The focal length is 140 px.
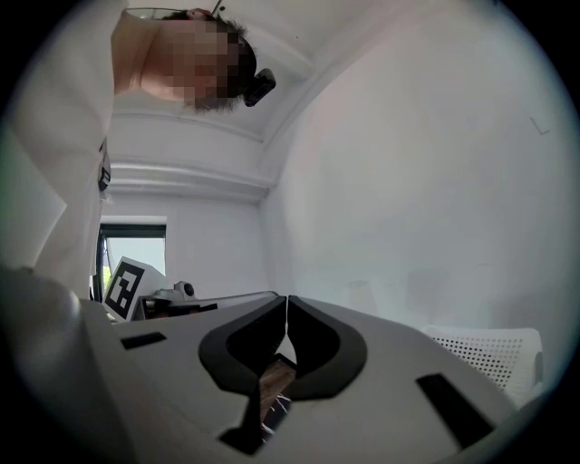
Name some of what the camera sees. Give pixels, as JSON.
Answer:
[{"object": "basket", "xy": [490, 349]}]

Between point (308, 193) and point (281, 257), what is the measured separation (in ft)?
2.239

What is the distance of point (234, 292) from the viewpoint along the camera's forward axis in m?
1.317

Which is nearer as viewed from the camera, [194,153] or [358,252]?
[358,252]

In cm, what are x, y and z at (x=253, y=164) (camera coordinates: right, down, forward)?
(-52.4, -92.8, 178.2)

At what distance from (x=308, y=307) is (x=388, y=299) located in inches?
29.51

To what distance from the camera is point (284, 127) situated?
137.6cm

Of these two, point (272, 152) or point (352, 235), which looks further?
point (272, 152)

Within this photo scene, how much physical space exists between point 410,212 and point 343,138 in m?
0.638

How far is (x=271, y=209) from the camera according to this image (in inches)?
59.81

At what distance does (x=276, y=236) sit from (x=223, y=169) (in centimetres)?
82.2

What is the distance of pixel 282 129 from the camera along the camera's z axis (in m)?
1.414

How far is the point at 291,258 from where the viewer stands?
4.017 ft

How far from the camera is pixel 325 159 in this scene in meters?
0.912

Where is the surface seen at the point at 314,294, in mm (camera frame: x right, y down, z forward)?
(180, 491, 995)

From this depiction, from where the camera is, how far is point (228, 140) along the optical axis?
5.386ft

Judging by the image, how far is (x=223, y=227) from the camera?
4.703ft

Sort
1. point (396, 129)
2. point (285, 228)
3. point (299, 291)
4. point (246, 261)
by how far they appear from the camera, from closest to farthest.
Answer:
point (396, 129)
point (299, 291)
point (285, 228)
point (246, 261)
